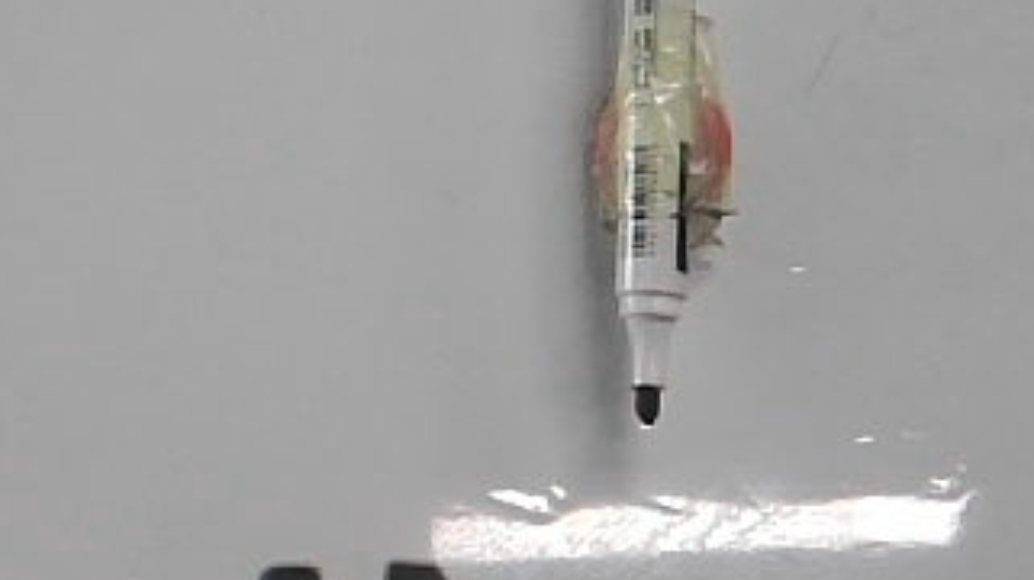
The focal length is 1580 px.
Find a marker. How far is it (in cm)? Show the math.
Pixel: (661, 143)
Endpoints: (603, 109), (723, 109)
Size in pixels = 723 − 603 = 120 px
True size ≈ 2.6 cm
Distance from the camera = focal length × true size ÷ size in pixels = 1580 × 2.6 ÷ 120 = 34.2 cm
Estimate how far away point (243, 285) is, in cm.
34.7
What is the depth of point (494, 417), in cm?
34.0
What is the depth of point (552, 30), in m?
0.36
